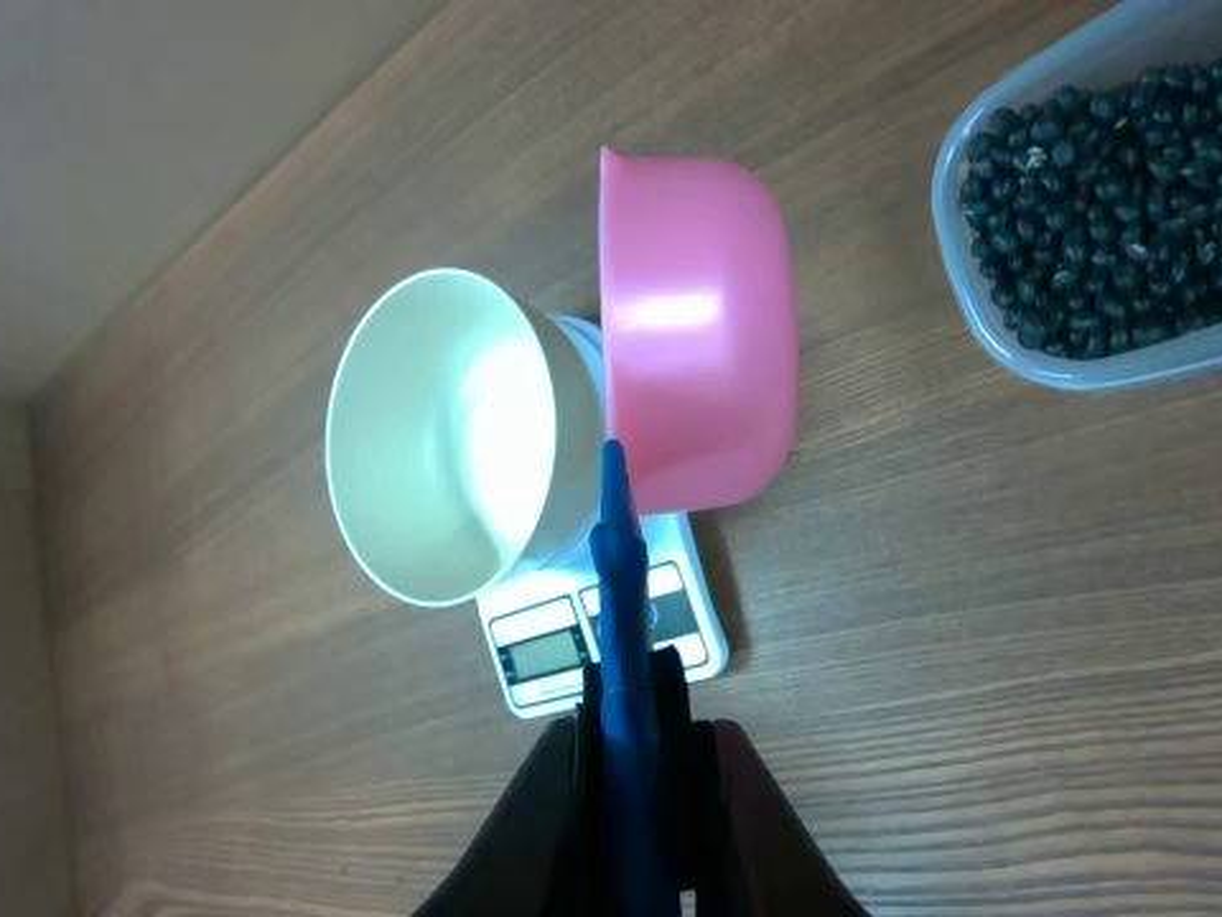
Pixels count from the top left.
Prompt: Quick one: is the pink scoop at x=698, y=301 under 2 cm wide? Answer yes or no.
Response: No.

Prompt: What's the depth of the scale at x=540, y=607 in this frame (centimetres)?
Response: 47 cm.

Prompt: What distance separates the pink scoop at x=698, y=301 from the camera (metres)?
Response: 0.14 m.

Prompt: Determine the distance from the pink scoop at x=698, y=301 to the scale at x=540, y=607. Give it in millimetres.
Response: 357 mm.

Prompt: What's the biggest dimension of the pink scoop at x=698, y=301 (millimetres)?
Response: 63 mm.

